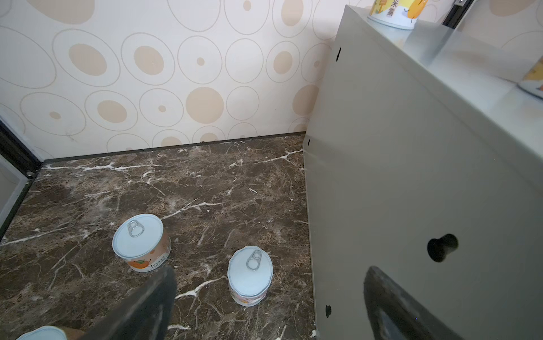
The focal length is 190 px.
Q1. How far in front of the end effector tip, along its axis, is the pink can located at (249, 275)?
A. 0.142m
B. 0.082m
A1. A. 0.142m

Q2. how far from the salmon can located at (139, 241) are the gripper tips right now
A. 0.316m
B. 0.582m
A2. A. 0.316m

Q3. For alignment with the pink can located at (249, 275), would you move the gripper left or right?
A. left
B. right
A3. A. left

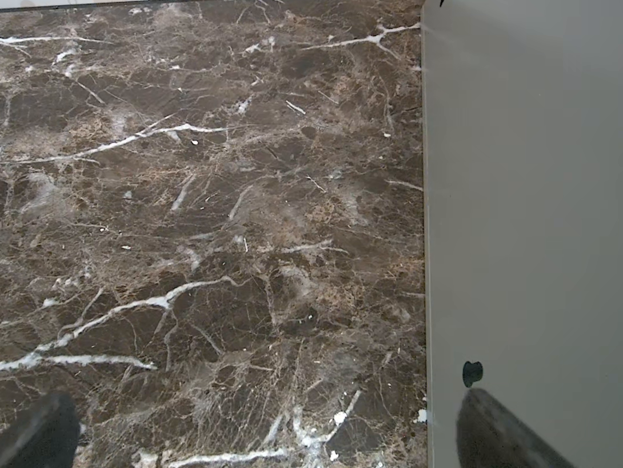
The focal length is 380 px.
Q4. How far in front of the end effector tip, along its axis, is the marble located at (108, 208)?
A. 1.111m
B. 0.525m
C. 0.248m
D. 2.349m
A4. C. 0.248m

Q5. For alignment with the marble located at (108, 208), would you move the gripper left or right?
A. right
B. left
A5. B. left

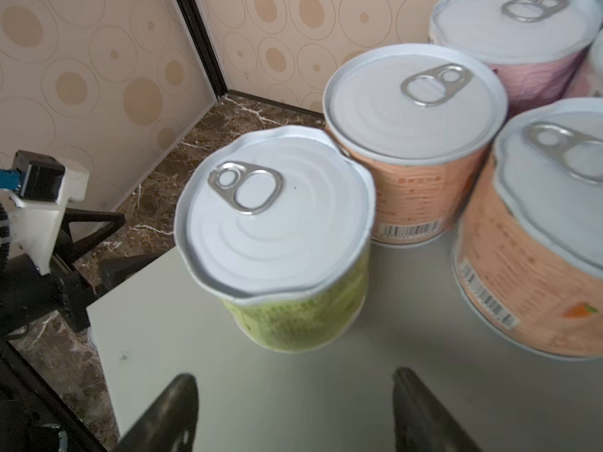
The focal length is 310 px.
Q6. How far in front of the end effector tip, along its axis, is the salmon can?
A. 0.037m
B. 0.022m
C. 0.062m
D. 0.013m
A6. C. 0.062m

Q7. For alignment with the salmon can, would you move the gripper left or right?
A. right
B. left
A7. A. right

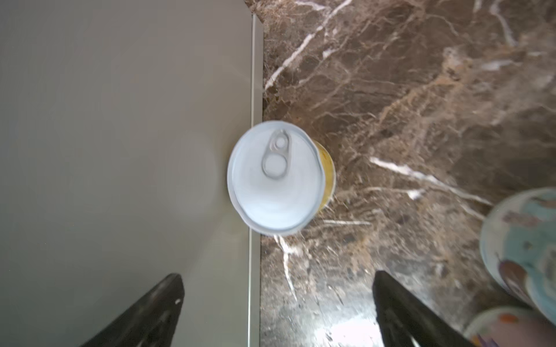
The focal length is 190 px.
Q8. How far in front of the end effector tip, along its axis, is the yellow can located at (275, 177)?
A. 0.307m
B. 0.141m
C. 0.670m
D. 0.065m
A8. D. 0.065m

